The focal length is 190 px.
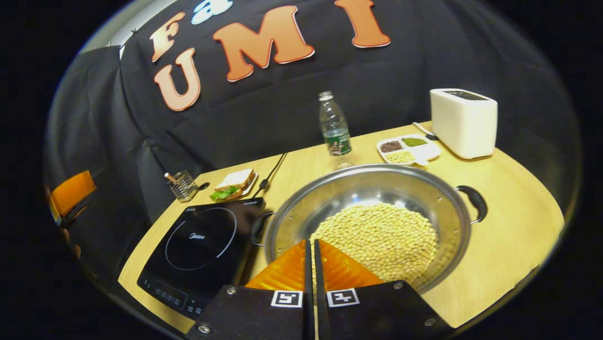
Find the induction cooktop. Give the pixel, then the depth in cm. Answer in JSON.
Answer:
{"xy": [199, 248], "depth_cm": 26.6}

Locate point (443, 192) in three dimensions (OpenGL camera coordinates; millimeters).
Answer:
(198, -38, -193)

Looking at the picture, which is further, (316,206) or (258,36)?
(258,36)

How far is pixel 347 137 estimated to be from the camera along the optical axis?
1.351 feet

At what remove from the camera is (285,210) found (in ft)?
0.91

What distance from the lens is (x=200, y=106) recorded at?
0.66 m

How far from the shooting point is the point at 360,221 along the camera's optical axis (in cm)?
26.9

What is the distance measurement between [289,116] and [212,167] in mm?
504

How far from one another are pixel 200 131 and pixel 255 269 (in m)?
0.73

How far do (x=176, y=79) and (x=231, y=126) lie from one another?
41.5cm

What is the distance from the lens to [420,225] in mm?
210

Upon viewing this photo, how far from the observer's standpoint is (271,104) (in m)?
0.65

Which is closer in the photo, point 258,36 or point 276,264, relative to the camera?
point 276,264

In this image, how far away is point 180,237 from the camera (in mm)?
305

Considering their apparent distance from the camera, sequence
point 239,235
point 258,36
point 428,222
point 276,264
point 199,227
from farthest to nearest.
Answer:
point 258,36
point 199,227
point 239,235
point 428,222
point 276,264

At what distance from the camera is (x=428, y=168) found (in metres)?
0.35

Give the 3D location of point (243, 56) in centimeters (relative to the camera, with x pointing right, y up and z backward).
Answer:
(-22.8, 48.9, -53.7)

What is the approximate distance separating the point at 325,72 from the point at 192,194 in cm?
70.6
